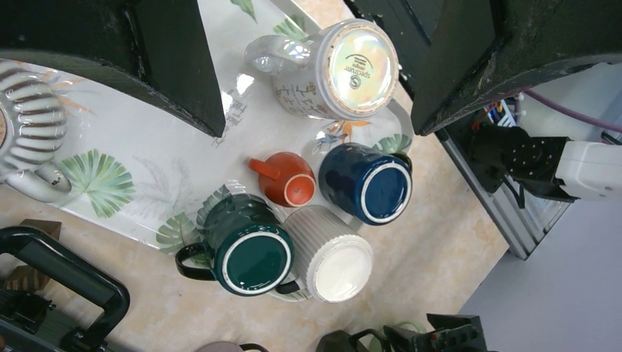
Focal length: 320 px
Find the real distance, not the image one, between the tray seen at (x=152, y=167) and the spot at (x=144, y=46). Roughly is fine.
Approx. 285 millimeters.
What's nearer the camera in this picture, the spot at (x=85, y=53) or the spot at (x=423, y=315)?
The spot at (x=85, y=53).
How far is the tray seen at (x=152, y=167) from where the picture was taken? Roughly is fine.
Approx. 336 millimeters.
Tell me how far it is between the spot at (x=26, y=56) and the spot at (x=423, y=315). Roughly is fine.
Approx. 635 millimeters.
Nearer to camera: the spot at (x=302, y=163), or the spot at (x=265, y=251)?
The spot at (x=265, y=251).
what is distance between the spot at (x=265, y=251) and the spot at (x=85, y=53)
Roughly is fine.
Approx. 273 millimeters.
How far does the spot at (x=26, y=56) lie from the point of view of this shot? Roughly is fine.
Approx. 61 millimeters.
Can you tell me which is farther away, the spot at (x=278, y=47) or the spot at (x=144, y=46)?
The spot at (x=278, y=47).
